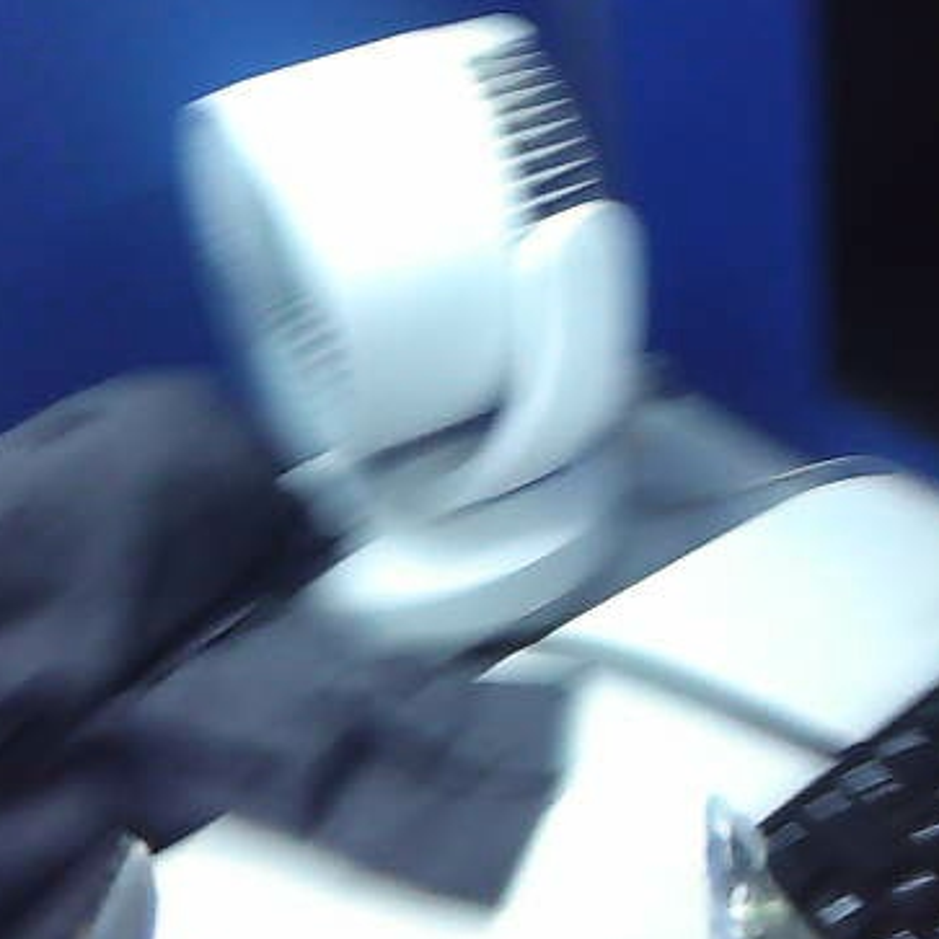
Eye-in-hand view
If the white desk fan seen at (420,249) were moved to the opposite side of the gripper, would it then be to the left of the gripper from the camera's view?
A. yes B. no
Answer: B. no
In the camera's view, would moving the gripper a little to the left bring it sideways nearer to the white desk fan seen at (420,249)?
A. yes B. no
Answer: A. yes
